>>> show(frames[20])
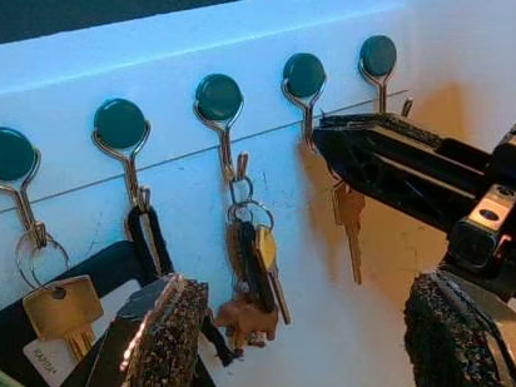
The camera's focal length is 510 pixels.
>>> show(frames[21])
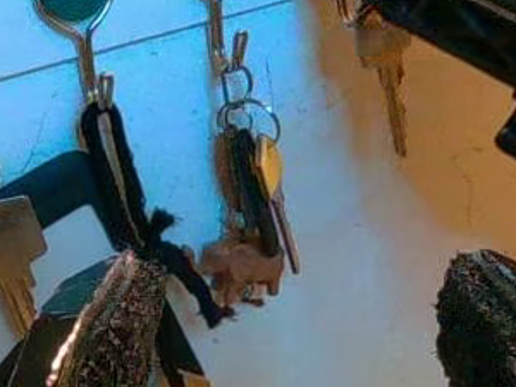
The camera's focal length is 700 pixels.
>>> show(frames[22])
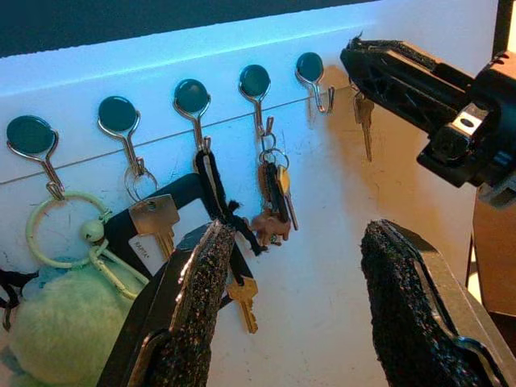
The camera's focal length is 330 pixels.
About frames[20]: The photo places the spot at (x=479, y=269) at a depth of 7 inches.
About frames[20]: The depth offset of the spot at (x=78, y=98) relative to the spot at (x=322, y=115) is -2 inches.
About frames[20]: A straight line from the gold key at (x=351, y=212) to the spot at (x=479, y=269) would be 3 inches long.
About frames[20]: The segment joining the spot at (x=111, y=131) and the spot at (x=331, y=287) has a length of 5 inches.
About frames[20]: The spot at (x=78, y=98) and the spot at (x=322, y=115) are 4 inches apart.
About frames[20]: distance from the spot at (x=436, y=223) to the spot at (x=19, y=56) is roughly 6 inches
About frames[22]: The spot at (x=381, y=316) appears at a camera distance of 4 inches.
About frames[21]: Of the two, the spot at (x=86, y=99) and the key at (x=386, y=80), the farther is the key at (x=386, y=80).
